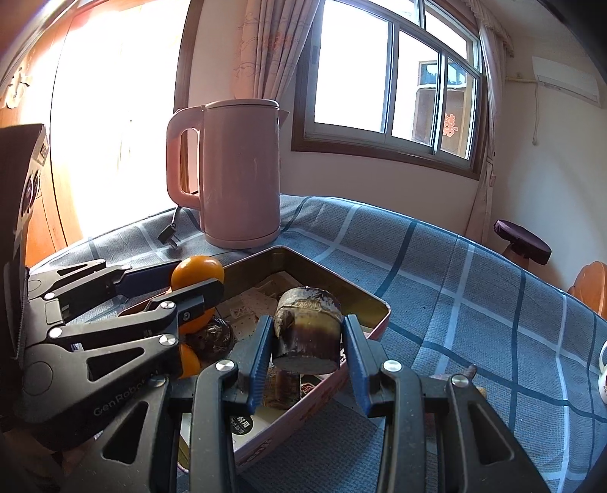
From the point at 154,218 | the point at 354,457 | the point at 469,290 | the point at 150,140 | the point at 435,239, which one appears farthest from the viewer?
the point at 150,140

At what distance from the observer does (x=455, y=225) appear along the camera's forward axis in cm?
180.5

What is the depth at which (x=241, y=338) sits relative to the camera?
201mm

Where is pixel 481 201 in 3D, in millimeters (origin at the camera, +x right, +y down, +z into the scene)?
(1653, -558, 1679)

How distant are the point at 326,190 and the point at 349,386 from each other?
3.668 feet

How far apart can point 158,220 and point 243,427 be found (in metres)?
0.38

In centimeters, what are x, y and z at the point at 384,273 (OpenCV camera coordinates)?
(11.0, 1.8, 31.5)

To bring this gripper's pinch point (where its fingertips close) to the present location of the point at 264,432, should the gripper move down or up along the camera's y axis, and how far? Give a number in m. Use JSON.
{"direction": "down", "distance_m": 0.052}

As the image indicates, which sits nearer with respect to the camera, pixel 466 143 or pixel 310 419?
pixel 310 419

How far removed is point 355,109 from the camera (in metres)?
1.10

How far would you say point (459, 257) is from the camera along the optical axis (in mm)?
291

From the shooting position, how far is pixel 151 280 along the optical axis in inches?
5.18

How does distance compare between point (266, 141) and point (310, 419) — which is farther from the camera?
point (266, 141)

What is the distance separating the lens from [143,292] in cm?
12.7

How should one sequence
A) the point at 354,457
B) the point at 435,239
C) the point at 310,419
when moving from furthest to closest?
the point at 435,239 > the point at 310,419 > the point at 354,457

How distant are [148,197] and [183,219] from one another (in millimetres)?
949

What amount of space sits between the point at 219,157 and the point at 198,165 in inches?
2.01

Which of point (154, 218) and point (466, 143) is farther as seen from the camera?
point (466, 143)

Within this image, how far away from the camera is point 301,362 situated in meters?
0.10

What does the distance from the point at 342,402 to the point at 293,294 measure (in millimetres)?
108

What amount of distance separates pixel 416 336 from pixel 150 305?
0.24 metres

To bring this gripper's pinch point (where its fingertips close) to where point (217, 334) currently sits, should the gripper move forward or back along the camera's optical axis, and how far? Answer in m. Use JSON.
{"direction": "forward", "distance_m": 0.044}

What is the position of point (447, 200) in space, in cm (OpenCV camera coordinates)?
(115.9, -49.4, 160.7)

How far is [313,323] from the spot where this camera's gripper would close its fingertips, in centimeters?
2.5

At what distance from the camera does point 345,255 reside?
35.1 centimetres

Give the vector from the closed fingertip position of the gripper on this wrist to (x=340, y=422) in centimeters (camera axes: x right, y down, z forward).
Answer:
(2.4, 8.3, 1.2)

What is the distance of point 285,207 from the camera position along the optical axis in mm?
458
